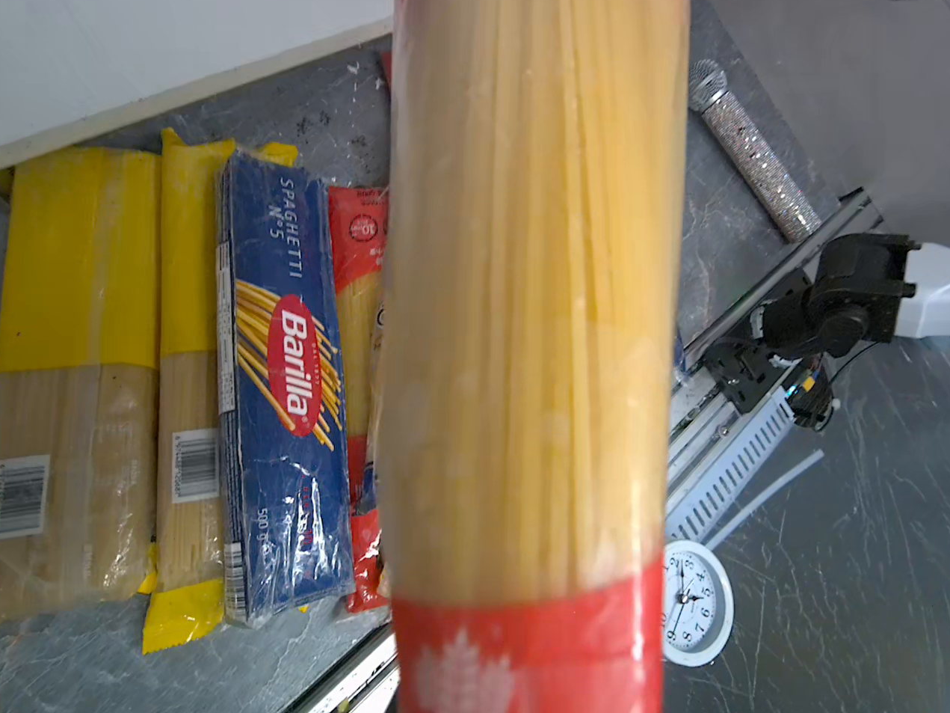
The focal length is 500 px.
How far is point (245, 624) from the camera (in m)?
0.272
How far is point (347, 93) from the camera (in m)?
0.440
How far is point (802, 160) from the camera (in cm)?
68.0
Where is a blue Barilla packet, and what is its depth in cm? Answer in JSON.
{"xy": [281, 361], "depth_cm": 30.4}
